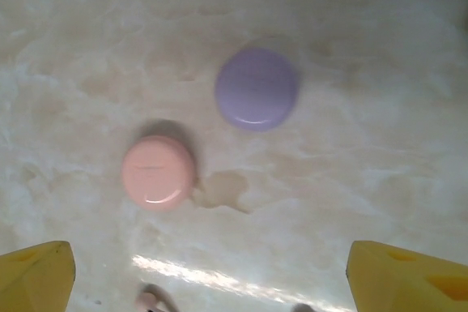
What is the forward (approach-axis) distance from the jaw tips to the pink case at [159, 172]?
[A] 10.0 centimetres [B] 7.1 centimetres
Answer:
[A]
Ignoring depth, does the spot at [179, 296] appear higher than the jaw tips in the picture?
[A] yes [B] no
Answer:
[B]
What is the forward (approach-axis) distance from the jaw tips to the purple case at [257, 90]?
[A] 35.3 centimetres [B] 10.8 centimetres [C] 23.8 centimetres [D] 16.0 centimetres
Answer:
[B]
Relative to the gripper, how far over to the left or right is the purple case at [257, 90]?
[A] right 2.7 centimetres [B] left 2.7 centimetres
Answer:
[A]
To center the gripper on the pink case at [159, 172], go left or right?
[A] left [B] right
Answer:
[A]
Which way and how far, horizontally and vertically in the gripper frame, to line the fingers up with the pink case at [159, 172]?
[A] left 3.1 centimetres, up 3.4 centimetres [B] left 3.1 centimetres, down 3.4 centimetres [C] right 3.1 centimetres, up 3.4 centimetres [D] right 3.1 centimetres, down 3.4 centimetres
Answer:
[B]
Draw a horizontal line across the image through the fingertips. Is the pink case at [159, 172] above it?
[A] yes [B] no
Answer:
[A]
